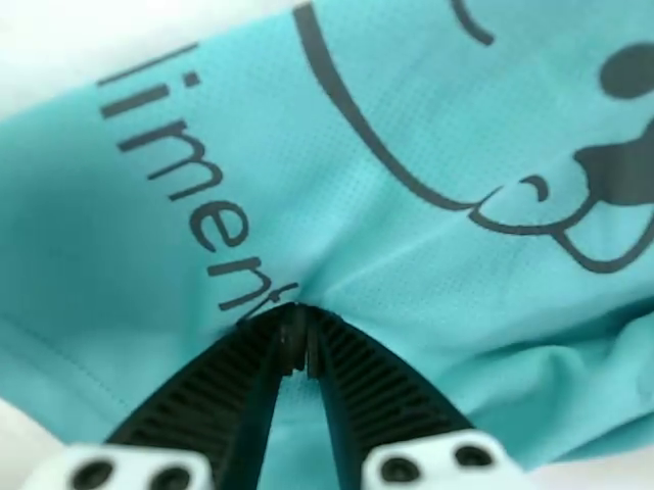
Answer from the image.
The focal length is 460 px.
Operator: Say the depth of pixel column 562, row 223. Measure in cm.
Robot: around 11.2 cm
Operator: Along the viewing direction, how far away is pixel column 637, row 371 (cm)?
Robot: around 13.1 cm
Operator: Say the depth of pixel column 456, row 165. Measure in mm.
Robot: around 99 mm
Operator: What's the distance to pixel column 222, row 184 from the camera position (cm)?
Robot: around 9.8 cm
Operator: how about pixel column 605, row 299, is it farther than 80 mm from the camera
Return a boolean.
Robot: true
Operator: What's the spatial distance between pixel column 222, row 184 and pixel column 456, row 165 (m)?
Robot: around 0.050 m
